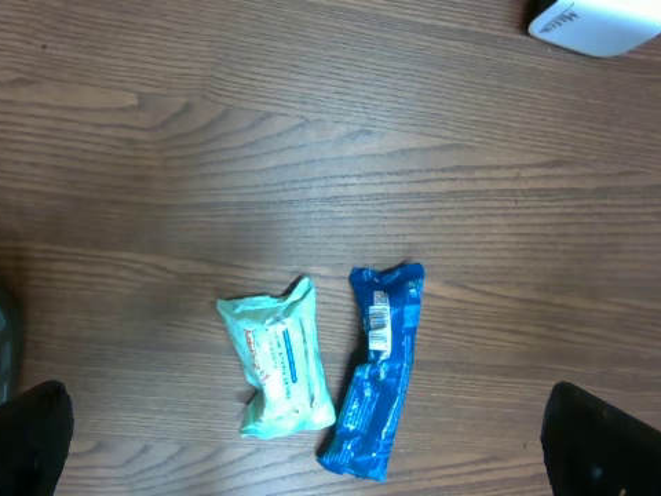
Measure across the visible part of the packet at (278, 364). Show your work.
True size ≈ 11.5 cm
Opposite edges: (265, 295), (291, 433)
Size in pixels = √((291 - 265)² + (433 - 295)²) = 140 px
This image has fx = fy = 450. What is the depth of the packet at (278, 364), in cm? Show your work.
Distance = focal length × true size / size in pixels = 450 × 11.5 / 140 = 37.0 cm
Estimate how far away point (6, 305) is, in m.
0.320
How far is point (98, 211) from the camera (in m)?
0.348
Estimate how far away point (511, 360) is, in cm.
41.5
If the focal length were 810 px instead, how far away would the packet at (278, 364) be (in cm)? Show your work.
Distance = focal length × true size / size in pixels = 810 × 11.5 / 140 = 66.5 cm
